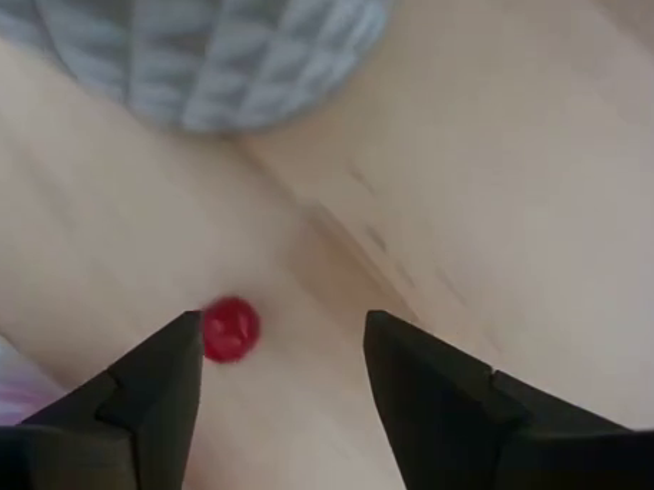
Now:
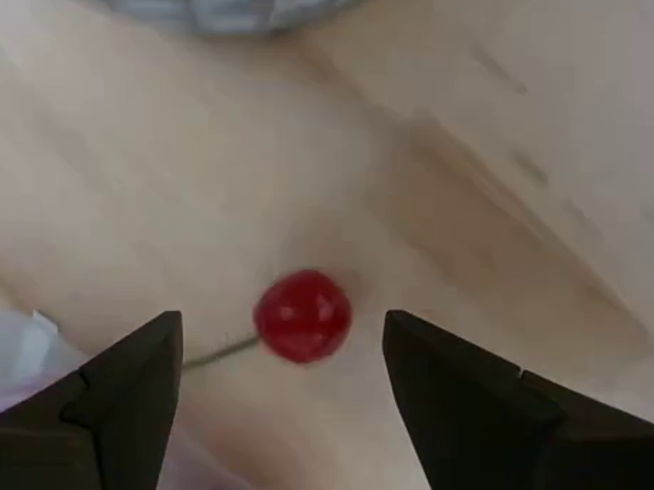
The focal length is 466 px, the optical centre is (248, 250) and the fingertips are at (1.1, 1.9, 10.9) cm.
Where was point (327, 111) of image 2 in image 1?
[255, 193]
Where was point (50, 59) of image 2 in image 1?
[47, 127]
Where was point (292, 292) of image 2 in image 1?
[222, 310]
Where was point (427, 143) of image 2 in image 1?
[319, 222]
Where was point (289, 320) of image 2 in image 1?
[219, 330]
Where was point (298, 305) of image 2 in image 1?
[226, 320]
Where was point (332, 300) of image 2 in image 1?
[249, 317]
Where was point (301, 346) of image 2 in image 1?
[225, 349]
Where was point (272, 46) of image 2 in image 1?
[221, 146]
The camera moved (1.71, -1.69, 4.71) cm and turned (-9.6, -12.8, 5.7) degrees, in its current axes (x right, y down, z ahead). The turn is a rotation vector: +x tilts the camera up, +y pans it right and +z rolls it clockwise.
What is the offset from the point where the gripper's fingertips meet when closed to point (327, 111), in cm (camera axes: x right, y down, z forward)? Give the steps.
In image 1: (255, 193)
Lens distortion: small
Corrected for the turn = (255, 193) rotated by (9.6, 12.8, -5.7) degrees = (353, 102)
Parallax in x = 353 - 327 = 26 px
Pixels from centre = 353 - 248 = 105 px
Depth = (focal length * move right - pixels from centre * move ahead) / parallax = (466 * 1.71 - 105 * 4.71) / 26 = (796.86 - 494.55) / 26 = 302.31 / 26 = 11.6 cm
Right of the camera = (x - centre x) * depth / focal length = (327 - 248) * 11.6 / 466 = 2.0 cm
Down from the camera = (y - centre y) * depth / focal length = (111 - 250) * 11.6 / 466 = -3.5 cm
Offset = (right, down, depth) - fingertips = (2.0, -3.5, 11.6) - (1.1, 1.9, 10.9) = (0.9, -5.4, 0.7) cm
Between the fingers? no
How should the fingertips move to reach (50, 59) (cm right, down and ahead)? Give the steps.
In image 1: (47, 127)
Lens distortion: small
Corrected for the turn = (47, 127) rotated by (9.6, 12.8, -5.7) degrees = (139, 67)
Parallax in x = 139 - 50 = 89 px
Pixels from centre = 139 - 248 = -109 px
Depth = (focal length * move right - pixels from centre * move ahead) / parallax = (466 * 1.71 - (-109) * 4.71) / 89 = (796.86 - (-513.39)) / 89 = 1310.25 / 89 = 14.7 cm
Right of the camera = (x - centre x) * depth / focal length = (50 - 248) * 14.7 / 466 = -6.2 cm
Down from the camera = (y - centre y) * depth / focal length = (59 - 250) * 14.7 / 466 = -6.0 cm
Offset = (right, down, depth) - fingertips = (-6.2, -6.0, 14.7) - (1.1, 1.9, 10.9) = (-7.3, -7.9, 3.8) cm
Between the fingers? no
